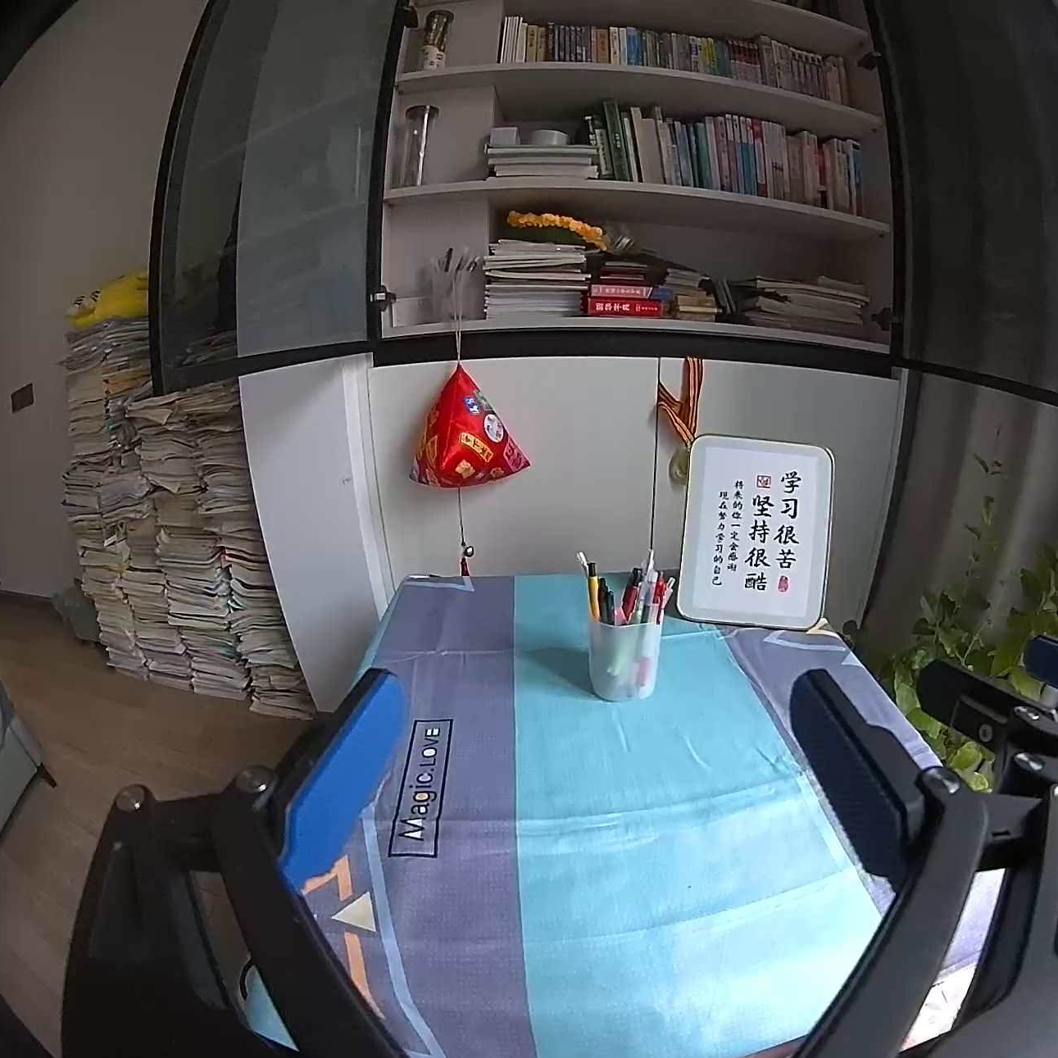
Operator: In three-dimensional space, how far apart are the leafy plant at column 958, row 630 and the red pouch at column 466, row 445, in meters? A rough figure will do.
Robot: 0.81
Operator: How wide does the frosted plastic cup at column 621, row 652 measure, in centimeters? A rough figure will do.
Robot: 7
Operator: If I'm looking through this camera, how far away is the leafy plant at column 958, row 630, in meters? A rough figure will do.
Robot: 0.62
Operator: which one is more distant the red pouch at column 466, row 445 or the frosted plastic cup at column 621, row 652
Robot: red pouch
